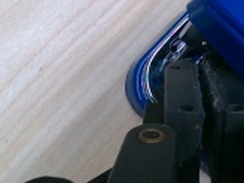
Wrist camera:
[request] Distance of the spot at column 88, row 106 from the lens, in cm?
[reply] 12.6cm
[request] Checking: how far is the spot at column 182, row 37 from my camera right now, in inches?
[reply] 4.6in
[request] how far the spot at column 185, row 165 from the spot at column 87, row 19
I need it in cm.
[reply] 8.0cm
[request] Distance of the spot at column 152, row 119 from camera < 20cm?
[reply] yes
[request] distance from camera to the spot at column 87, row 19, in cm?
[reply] 13.5cm
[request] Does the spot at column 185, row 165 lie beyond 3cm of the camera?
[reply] yes
